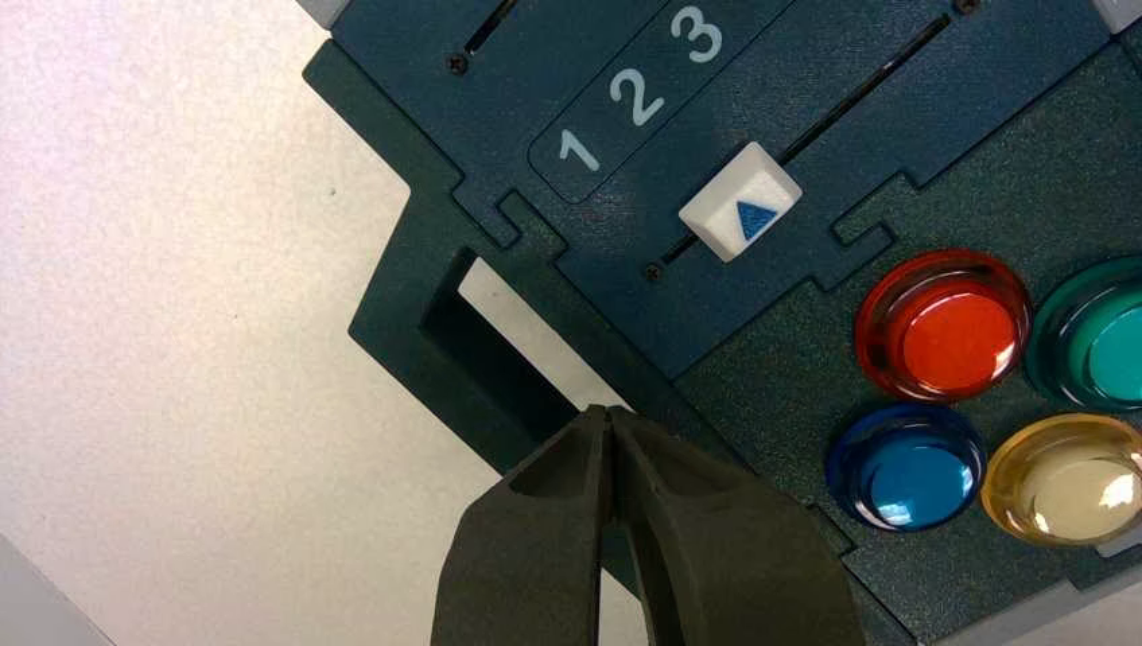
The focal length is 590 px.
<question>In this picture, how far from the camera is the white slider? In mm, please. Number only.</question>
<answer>98</answer>
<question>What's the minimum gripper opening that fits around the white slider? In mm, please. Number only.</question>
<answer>18</answer>
